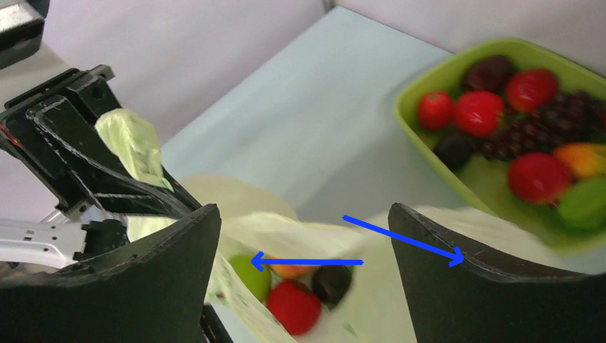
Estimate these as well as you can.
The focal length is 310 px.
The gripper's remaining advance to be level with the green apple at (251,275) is 99 mm.
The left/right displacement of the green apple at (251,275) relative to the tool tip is 84 mm to the left.
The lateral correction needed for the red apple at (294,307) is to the left.
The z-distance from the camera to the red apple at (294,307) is 447 mm.
